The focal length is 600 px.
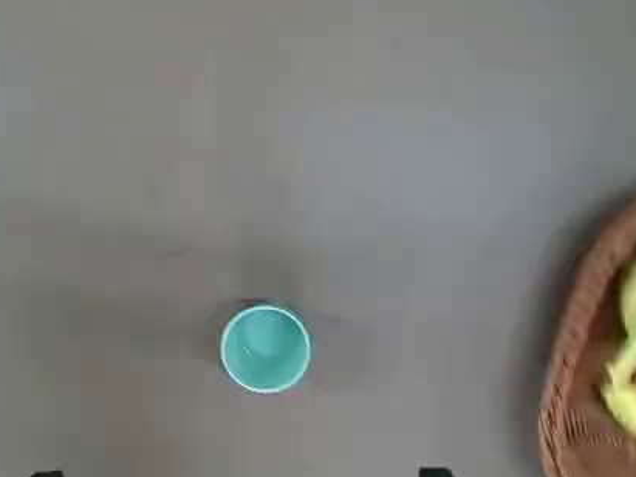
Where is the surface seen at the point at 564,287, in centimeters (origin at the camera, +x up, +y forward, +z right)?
(-4.8, 59.5, 23.8)

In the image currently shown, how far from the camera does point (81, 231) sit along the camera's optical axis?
0.592 m

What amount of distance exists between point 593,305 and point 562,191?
0.404 feet

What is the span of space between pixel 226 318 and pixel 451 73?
322 millimetres

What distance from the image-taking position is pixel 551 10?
0.579 m

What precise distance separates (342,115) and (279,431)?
1.058ft

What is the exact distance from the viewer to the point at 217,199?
1.937ft

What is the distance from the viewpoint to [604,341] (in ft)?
1.892

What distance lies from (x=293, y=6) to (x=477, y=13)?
0.173m

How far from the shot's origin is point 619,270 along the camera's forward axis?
1.841 feet

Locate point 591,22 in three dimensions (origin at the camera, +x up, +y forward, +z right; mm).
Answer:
(201, 580, 254)

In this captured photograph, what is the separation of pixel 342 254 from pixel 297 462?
0.219 meters

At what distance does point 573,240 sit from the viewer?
592 mm

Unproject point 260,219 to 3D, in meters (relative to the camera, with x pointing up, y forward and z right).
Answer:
(0.019, 0.592, -0.057)

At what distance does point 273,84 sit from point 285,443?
14.17 inches

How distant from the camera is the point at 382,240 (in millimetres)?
593

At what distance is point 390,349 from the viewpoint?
59.9cm

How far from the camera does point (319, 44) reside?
1.910ft
